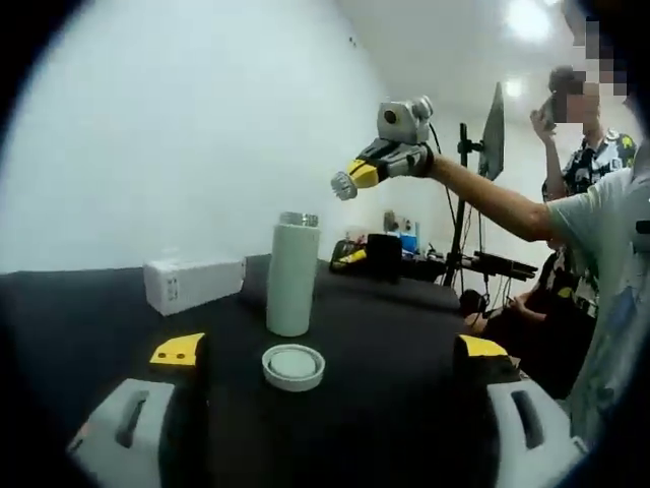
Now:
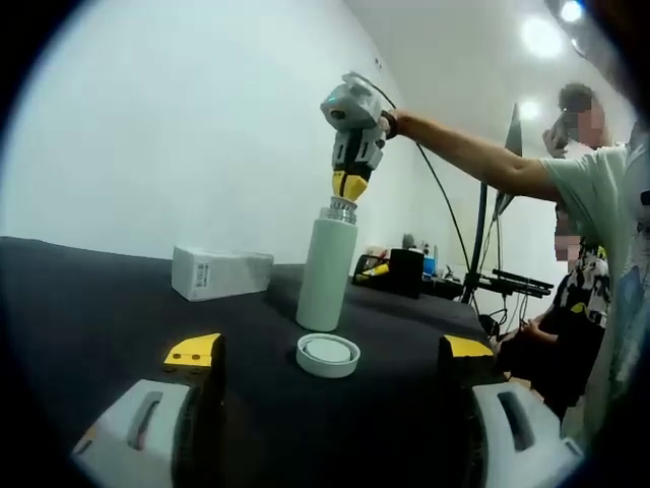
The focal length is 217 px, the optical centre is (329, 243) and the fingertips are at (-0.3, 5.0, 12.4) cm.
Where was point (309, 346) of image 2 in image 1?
[273, 360]
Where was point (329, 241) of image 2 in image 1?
[290, 247]
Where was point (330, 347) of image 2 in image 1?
[295, 360]
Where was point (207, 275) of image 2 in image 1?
[177, 288]
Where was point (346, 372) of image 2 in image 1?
[312, 385]
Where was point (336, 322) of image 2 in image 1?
[306, 326]
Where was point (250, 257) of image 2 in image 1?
[218, 263]
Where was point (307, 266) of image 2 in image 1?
[270, 273]
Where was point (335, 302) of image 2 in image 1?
[302, 308]
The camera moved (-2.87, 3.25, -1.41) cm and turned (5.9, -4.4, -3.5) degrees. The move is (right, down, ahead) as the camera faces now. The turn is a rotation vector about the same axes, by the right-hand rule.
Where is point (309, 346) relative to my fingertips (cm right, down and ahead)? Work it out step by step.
Same point in image 1: (273, 360)
Lens distortion: too large to triangulate
Estimated depth ≈ 19.6 cm
Right of the camera ≈ -2.0 cm
Down from the camera ≈ 10.1 cm
Offset = (right, down, depth) − fingertips = (-2.0, 10.1, 19.6) − (-0.3, 5.0, 12.4) = (-1.7, 5.1, 7.2) cm
Would the fingertips close on that exact spot? no
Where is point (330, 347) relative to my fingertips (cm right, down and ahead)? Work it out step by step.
Same point in image 1: (295, 360)
Lens distortion: too large to triangulate
Estimated depth ≈ 20.1 cm
Right of the camera ≈ 0.1 cm
Down from the camera ≈ 10.4 cm
Offset = (right, down, depth) − fingertips = (0.1, 10.4, 20.1) − (-0.3, 5.0, 12.4) = (0.4, 5.4, 7.7) cm
Would the fingertips close on that exact spot? no
